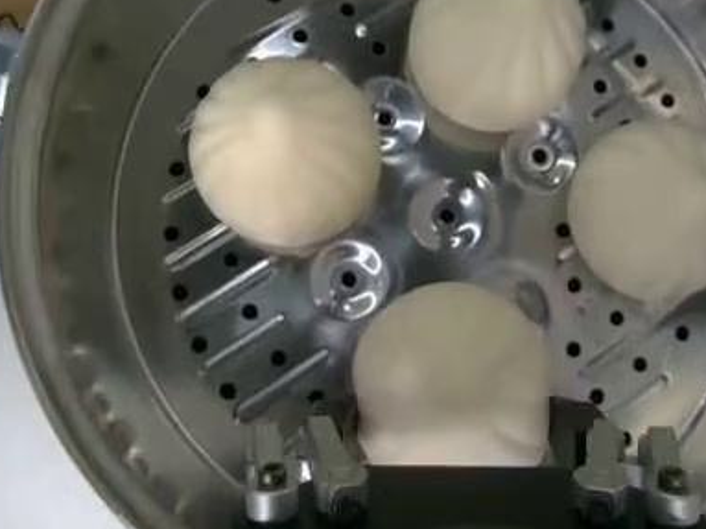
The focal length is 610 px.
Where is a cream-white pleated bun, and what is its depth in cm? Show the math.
Pixel: (282, 150)
Edge pixels: (188, 155), (378, 155)
Span in pixels = 378 - 188 = 190 px
True span ≈ 7.2 cm
Depth = focal length * true span / span in pixels = 610 * 7.2 / 190 = 23.1 cm
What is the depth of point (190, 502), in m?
0.20
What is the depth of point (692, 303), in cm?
27.1
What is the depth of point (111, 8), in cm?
21.4
